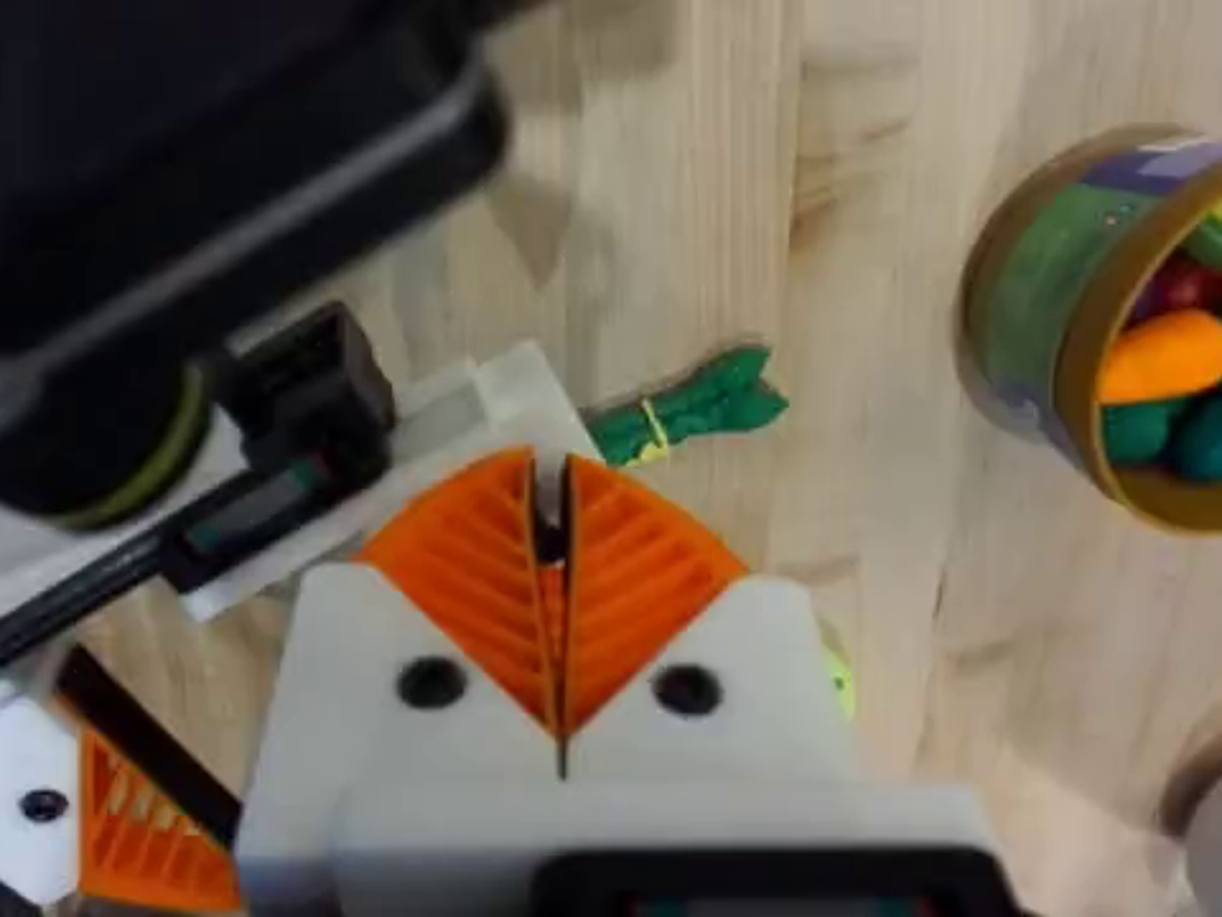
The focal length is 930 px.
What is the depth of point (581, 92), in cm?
33.8
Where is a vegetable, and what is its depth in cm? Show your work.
Location: (1172, 357)
Opposite edges: (1190, 308), (1206, 388)
Size in pixels = √((1206 - 1190)² + (388 - 308)²) = 82 px
Real size ≈ 2.8 cm
Distance = focal length × real size / size in pixels = 930 × 2.8 / 82 = 31.8 cm
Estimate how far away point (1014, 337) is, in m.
0.352
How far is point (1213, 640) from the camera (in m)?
0.496
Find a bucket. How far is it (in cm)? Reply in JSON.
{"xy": [1088, 227], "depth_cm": 32.7}
